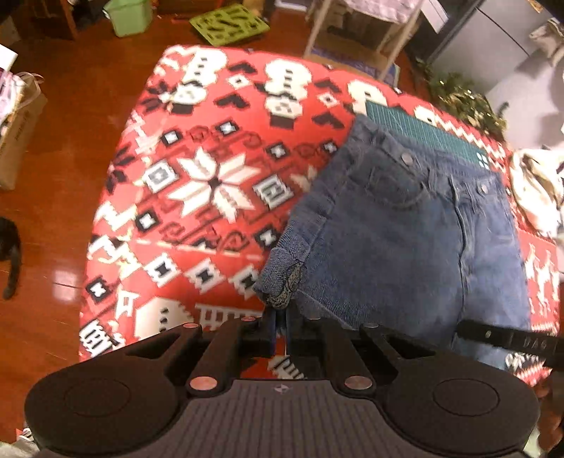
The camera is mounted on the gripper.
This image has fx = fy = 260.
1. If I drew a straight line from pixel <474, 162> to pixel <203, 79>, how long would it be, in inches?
18.9 in
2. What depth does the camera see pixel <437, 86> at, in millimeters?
1052 mm
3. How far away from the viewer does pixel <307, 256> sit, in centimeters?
25.5 cm
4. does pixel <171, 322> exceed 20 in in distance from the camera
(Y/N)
N
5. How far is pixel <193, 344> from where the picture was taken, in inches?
3.3 in
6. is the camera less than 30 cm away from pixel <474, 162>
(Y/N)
N
